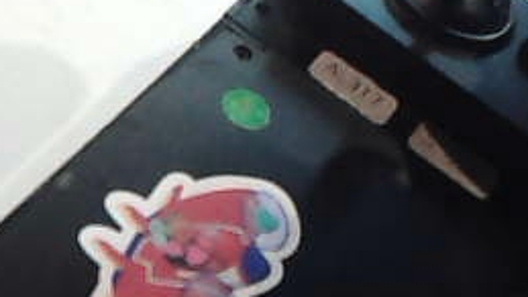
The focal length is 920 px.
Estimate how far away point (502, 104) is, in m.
0.186
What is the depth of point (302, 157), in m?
0.176
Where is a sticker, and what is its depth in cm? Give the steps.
Position in the image: (196, 245)
Endpoints: (99, 267), (283, 274)
Size in pixels = sqrt((283 - 99)**2 + (274 - 267)**2) = 184 px
Real size ~ 3.3 cm
Distance = focal length * real size / size in pixels = 920 * 3.3 / 184 = 16.5 cm
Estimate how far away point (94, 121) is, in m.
0.203
